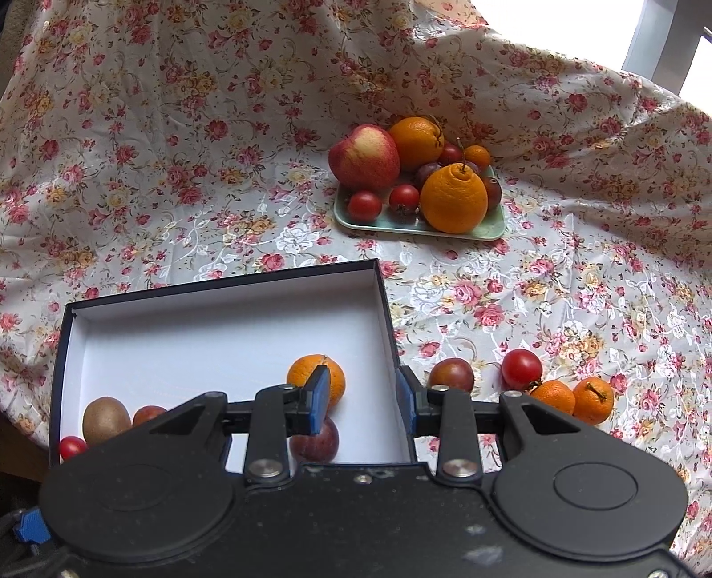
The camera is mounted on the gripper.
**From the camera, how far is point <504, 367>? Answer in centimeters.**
24.3

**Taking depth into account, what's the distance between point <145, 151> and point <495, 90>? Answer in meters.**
0.424

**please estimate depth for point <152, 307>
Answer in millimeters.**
260

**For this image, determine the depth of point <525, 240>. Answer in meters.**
0.331

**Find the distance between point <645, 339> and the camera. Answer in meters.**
0.264

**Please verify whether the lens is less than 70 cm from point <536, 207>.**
yep

